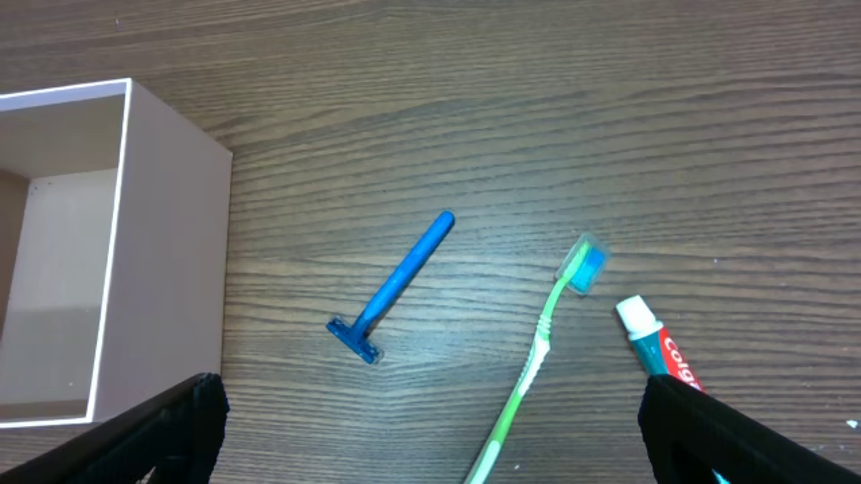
Prompt: Determine how far the end effector tips are from the toothpaste tube at column 655, row 348. [cm]
Response: About 21.2 centimetres.

